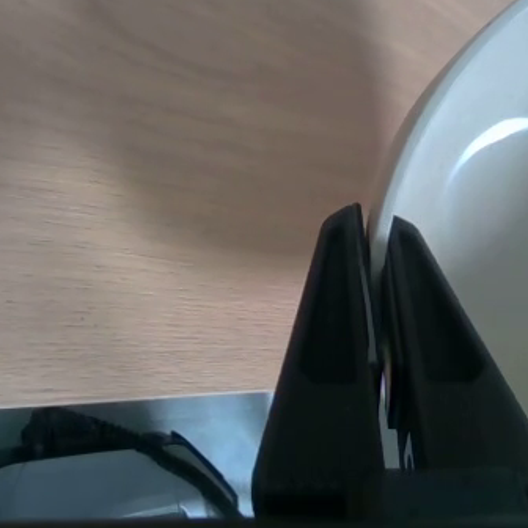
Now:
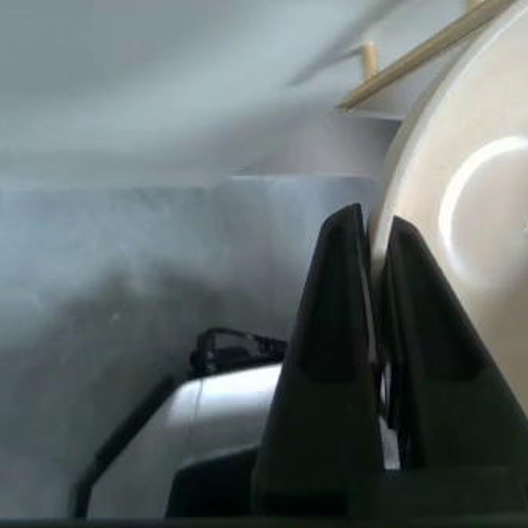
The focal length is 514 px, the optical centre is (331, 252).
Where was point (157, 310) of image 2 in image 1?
out of view
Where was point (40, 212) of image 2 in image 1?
out of view
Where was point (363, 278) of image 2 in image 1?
on the gripper
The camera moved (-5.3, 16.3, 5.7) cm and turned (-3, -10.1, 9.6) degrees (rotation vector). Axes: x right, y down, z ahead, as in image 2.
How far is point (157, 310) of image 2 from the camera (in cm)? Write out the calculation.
Same point in image 1: out of view, so can't triangulate
Depth by eye ~ 78.3 cm
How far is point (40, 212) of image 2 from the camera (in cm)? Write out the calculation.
Same point in image 1: out of view, so can't triangulate
Depth by eye ~ 70.1 cm
